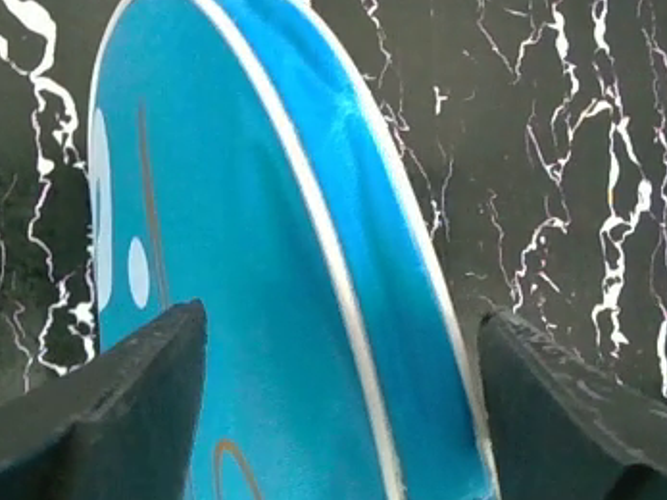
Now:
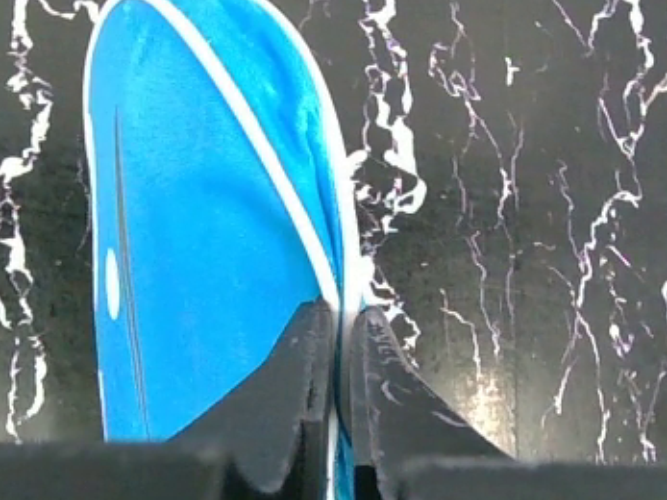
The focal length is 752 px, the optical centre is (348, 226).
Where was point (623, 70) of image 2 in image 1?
[550, 96]
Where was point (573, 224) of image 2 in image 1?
[504, 252]
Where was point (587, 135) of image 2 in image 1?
[516, 163]
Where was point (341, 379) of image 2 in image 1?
on the gripper
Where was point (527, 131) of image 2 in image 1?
[456, 160]
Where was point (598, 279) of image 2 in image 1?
[529, 306]
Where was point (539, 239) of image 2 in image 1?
[470, 269]
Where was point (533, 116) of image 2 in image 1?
[462, 145]
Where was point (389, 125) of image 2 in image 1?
hidden
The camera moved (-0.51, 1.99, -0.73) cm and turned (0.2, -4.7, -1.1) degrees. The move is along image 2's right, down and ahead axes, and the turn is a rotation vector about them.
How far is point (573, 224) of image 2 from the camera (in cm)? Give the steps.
In image 1: (504, 252)
Lens distortion: small
Without the rotation = (504, 252) rotated by (-0.2, 4.7, 1.1) degrees = (569, 259)
Disparity in y = 259 − 224 = 35 px
Pixels from centre = 259 − 226 = 33 px
Depth = (focal length × move down − pixels from centre × move ahead) / disparity = (752 × 1.99 − 33 × (-0.73)) / 35 = (1496.48 − (-24.09)) / 35 = 1520.57 / 35 = 43.4 cm
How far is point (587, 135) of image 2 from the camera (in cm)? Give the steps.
In image 1: (516, 163)
Lens distortion: small
Without the rotation = (516, 163) rotated by (-0.2, 4.7, 1.1) degrees = (583, 168)
Disparity in y = 168 − 135 = 33 px
Pixels from centre = 168 − 226 = -58 px
Depth = (focal length × move down − pixels from centre × move ahead) / disparity = (752 × 1.99 − (-58) × (-0.73)) / 33 = (1496.48 − 42.34) / 33 = 1454.14 / 33 = 44.1 cm
